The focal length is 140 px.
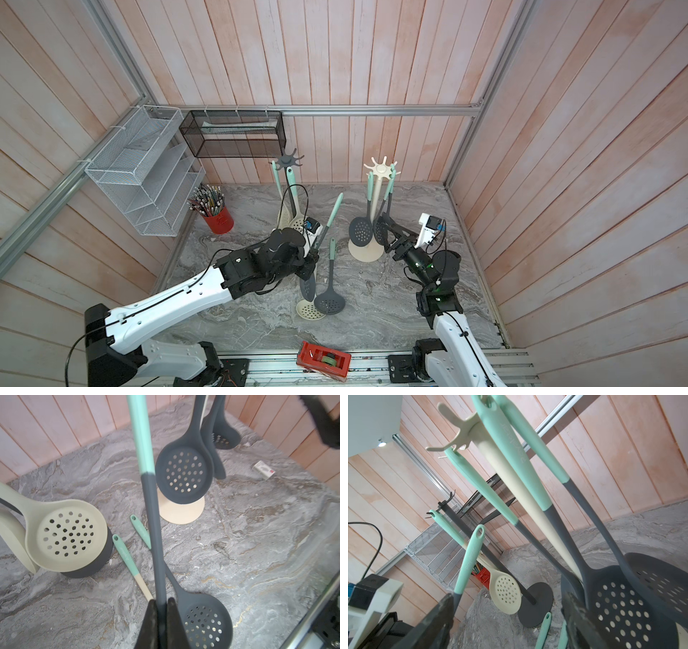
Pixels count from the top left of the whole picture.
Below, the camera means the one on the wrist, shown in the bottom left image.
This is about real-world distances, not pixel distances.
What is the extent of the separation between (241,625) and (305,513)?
1.082 ft

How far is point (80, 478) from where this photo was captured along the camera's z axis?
1.361ft

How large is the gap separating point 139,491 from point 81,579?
0.250 m

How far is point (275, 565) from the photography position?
0.340 m

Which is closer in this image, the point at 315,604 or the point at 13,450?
the point at 315,604

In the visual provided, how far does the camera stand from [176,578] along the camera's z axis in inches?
12.48

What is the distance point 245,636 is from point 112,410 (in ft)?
2.237

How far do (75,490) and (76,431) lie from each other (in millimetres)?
195

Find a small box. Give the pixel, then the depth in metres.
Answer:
[264, 470], 0.439 metres

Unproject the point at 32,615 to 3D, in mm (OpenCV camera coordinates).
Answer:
(-279, 178, 275)

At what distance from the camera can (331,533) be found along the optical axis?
1.242 feet

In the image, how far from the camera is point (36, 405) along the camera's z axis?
35.6 centimetres

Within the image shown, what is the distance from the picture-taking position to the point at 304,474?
0.459 meters

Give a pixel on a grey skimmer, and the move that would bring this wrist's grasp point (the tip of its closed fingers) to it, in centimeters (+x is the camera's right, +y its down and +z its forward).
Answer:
[150, 509], offset (-0.5, -5.8, -2.8)

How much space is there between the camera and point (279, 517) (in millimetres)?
392

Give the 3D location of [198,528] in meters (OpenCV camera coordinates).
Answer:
(0.071, 0.015, 0.369)

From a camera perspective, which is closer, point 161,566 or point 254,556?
point 161,566

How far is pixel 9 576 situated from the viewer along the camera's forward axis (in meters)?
0.301

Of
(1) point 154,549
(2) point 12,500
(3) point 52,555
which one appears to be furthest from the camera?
(3) point 52,555
